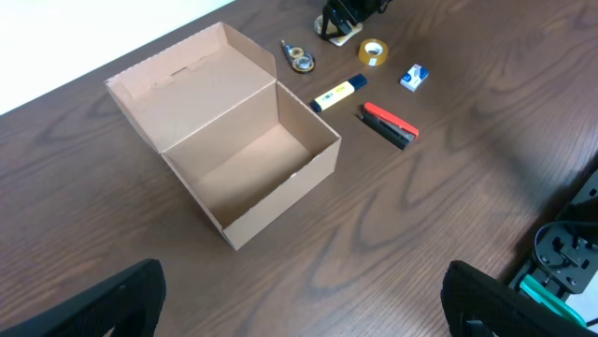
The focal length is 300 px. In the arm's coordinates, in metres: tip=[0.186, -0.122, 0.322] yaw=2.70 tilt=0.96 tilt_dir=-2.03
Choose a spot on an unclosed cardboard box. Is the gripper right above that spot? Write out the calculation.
Unclosed cardboard box: pixel (246, 145)
Spot straight below the gripper: (295, 320)
Gap right in the image ≈ -0.084 m
Gap up in the image ≈ 0.260 m
Image right, in the arm's axes = (cos(yaw), sin(yaw)) = (cos(2.70), sin(2.70)) = (-0.904, 0.427)
Image up, in the arm's axes = (-sin(yaw), cos(yaw)) = (-0.427, -0.904)
Move = gap right · image right + gap up · image up = -0.084 · (-0.904, 0.427) + 0.260 · (-0.427, -0.904) = (-0.035, -0.271) m
New position = tip + move = (0.186, -0.122) + (-0.035, -0.271) = (0.151, -0.393) m
Length of the move = √((-0.035)² + (-0.271)²) = 0.273 m
Lined up (within 0.02 m)? 0.273 ≥ 0.02, so no
